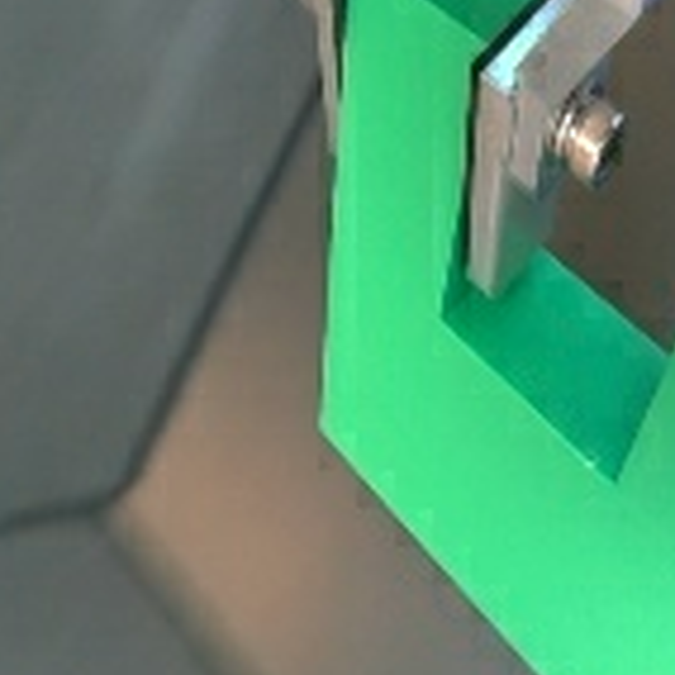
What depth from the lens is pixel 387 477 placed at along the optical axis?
180 millimetres

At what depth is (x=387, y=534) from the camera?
43.5 cm

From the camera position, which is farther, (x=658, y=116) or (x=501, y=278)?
(x=658, y=116)

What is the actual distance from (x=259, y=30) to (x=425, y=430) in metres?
0.342

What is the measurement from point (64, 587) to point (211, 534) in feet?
0.321

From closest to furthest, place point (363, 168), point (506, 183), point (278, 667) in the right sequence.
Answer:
point (506, 183) < point (363, 168) < point (278, 667)

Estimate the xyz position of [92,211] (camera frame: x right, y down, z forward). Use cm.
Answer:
(-14.9, -5.8, 46.5)

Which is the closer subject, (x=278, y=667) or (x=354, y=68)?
(x=354, y=68)

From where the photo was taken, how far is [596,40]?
104mm

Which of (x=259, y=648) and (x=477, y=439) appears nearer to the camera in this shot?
(x=477, y=439)

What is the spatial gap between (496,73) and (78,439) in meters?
0.446

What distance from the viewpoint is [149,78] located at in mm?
452

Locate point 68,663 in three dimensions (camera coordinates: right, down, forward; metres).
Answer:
(-0.163, 0.149, 0.458)

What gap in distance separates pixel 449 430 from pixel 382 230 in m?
0.035

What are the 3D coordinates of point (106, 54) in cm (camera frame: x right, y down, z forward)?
(-13.4, -12.4, 44.3)

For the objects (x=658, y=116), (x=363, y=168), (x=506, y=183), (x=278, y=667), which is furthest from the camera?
(x=278, y=667)

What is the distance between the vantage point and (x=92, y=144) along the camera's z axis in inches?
17.87

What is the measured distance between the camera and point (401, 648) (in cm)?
42.5

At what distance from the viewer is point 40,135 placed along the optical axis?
443 mm

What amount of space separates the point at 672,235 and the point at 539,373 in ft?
0.943

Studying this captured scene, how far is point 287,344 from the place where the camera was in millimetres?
471

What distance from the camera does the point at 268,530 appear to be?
18.33 inches

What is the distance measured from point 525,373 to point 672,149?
0.300m
